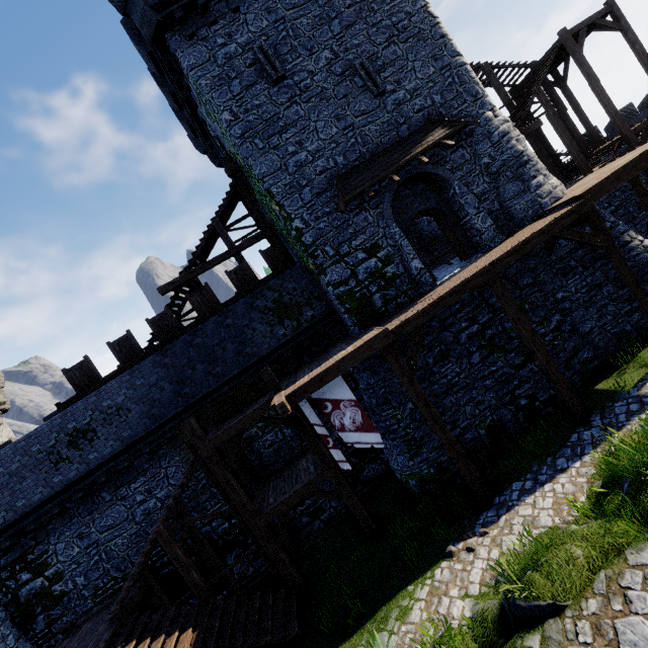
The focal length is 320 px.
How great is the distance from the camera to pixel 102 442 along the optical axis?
13.1m

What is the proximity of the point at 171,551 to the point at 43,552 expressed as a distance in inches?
276

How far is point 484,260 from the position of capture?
1103 centimetres

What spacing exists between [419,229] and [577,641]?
19497mm

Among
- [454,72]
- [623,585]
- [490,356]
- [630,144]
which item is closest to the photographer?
[623,585]

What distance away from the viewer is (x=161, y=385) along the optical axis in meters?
13.5

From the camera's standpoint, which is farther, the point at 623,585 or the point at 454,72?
the point at 454,72

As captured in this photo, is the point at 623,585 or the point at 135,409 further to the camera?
the point at 135,409

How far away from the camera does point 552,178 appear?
42.8 feet

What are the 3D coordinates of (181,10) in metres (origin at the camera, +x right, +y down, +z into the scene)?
(-5.33, -11.73, 12.13)

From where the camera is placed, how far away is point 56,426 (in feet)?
42.4

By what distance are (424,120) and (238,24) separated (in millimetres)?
8158

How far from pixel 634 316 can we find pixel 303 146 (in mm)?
14068

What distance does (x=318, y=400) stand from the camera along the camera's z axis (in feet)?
32.3

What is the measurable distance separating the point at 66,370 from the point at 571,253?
2135cm

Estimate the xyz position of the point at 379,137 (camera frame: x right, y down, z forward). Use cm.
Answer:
(219, -741, 1284)

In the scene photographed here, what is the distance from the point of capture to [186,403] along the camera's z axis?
44.6ft

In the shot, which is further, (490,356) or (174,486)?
(174,486)

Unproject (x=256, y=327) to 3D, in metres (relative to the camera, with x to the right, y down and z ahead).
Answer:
(-2.95, 0.16, 14.22)

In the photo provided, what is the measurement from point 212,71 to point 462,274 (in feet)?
40.0

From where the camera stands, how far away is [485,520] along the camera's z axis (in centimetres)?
910

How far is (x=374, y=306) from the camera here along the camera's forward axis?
1270 cm

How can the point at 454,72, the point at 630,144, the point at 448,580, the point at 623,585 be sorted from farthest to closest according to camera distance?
the point at 630,144 > the point at 454,72 > the point at 448,580 > the point at 623,585
